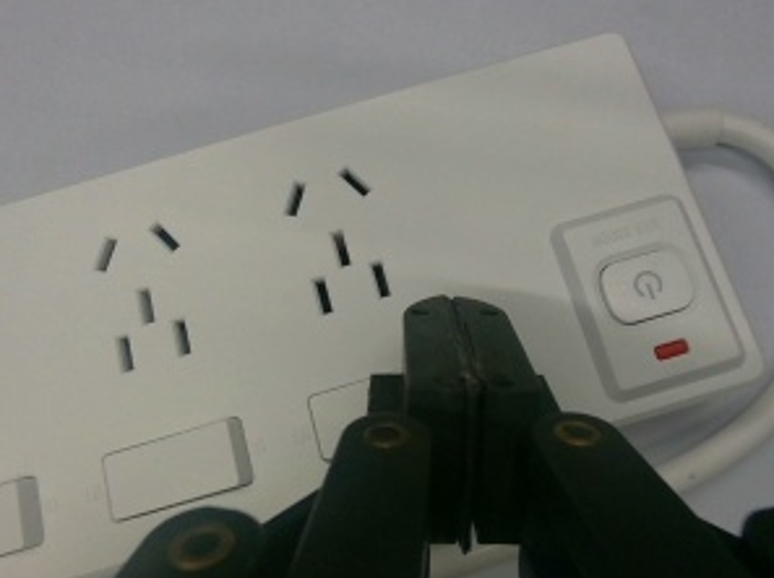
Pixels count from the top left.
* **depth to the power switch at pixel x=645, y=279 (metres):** 0.12
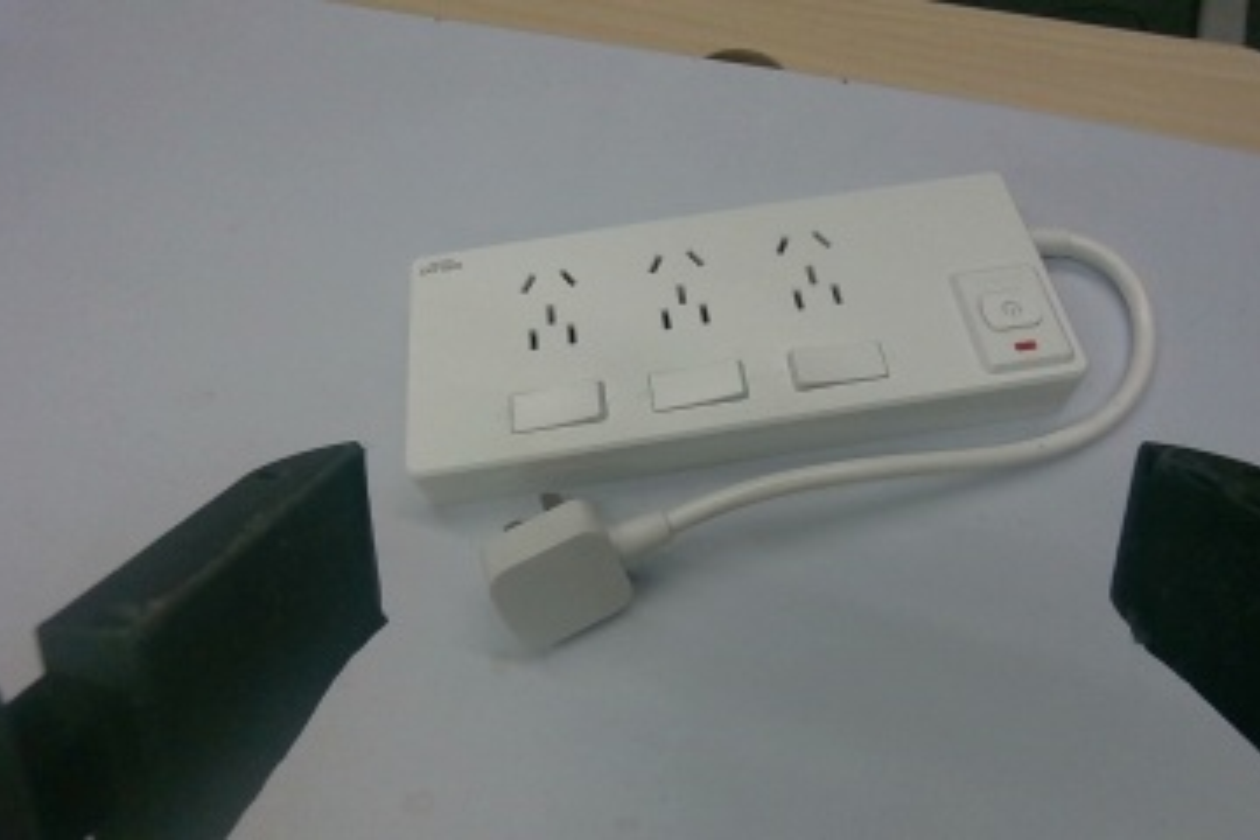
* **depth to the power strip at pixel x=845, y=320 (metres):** 0.24
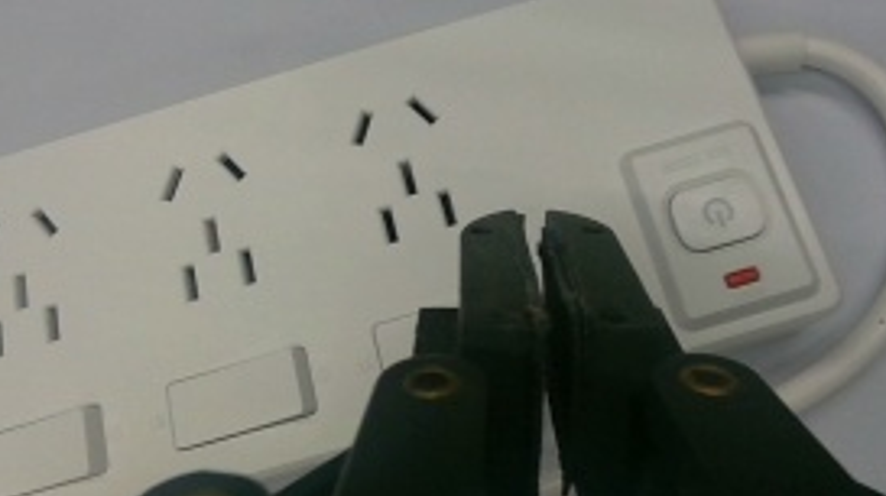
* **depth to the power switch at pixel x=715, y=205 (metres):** 0.14
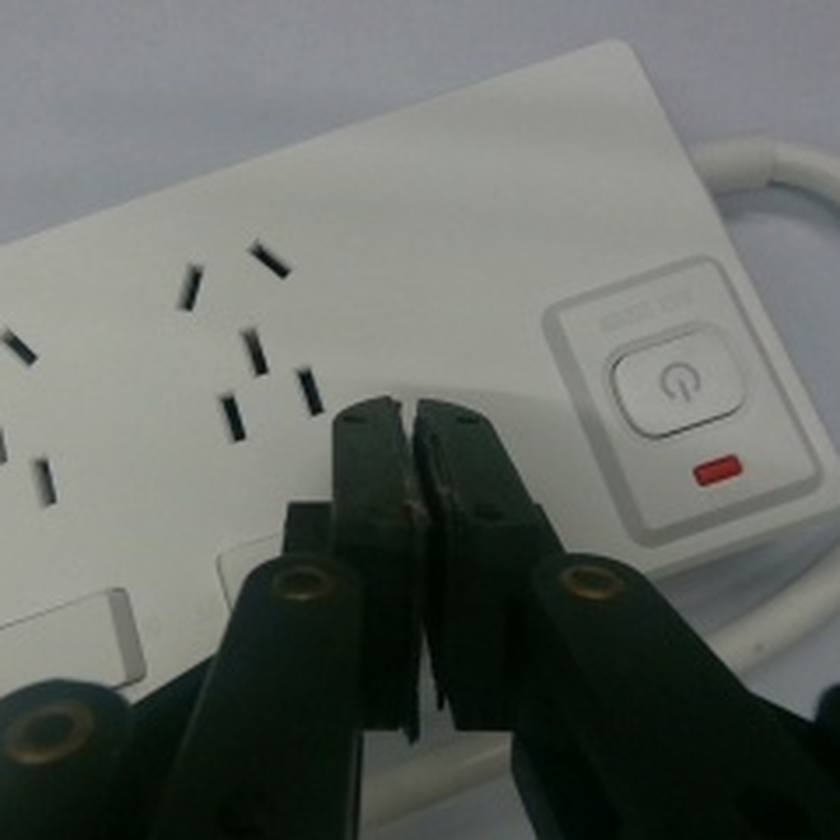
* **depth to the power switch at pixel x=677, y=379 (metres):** 0.11
